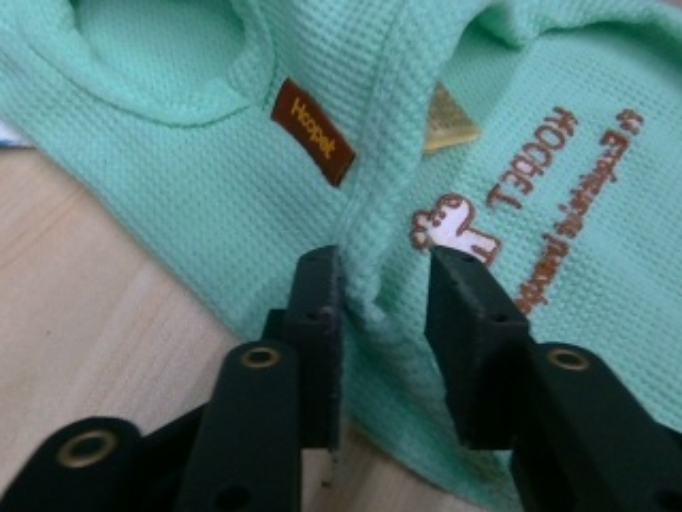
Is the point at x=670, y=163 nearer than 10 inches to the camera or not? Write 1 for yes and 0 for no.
1

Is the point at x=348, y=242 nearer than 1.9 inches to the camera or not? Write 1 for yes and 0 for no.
0

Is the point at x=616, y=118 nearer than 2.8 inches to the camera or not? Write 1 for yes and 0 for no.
0

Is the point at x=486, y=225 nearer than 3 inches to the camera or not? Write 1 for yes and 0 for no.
0

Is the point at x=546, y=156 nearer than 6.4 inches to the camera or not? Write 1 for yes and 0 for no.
1

